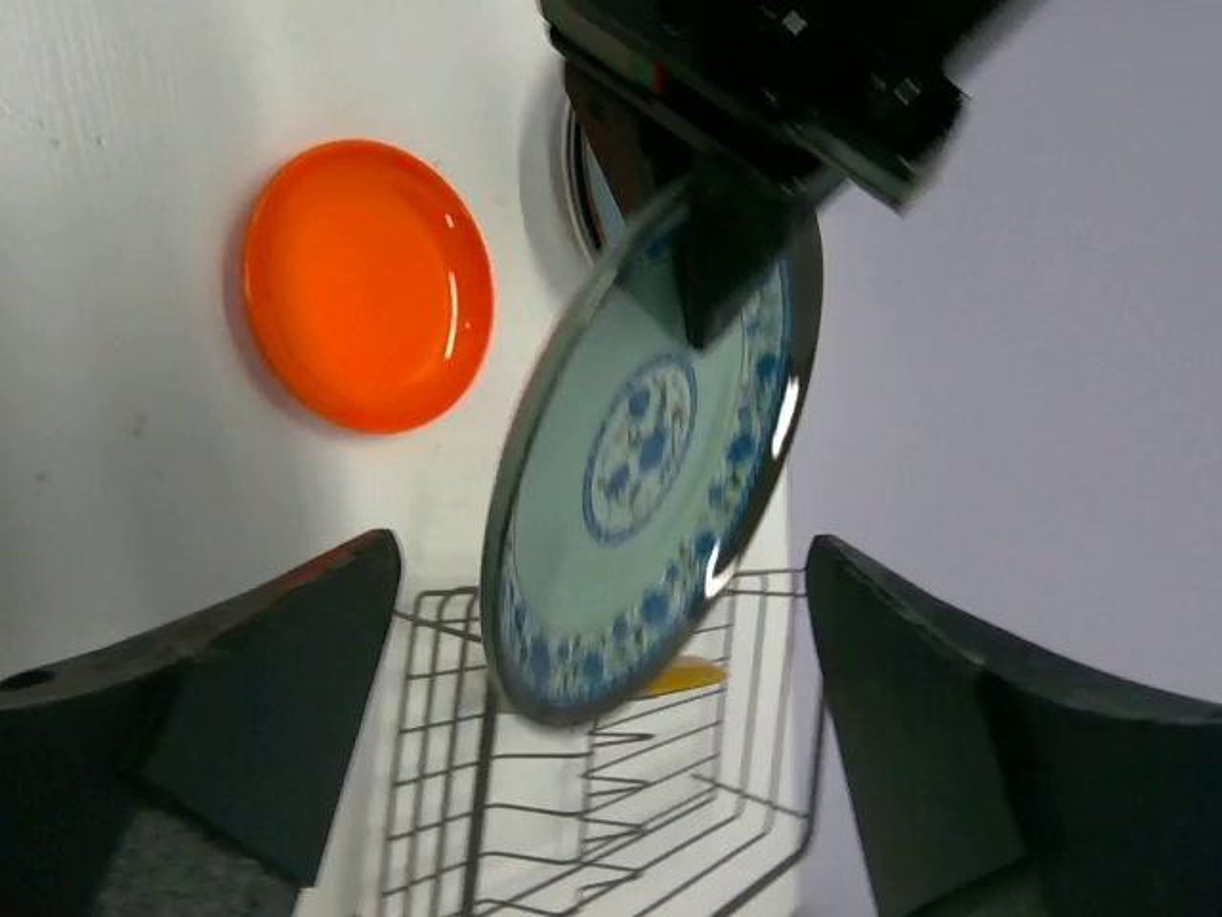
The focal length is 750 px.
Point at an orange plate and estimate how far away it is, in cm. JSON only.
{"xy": [367, 276], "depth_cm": 39.8}
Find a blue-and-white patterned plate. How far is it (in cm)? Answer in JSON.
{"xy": [646, 444], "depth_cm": 21.1}
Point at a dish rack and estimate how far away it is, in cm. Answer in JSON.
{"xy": [676, 803], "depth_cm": 67.0}
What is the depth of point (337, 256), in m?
0.384
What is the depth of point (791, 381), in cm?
24.8
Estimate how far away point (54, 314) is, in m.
0.294
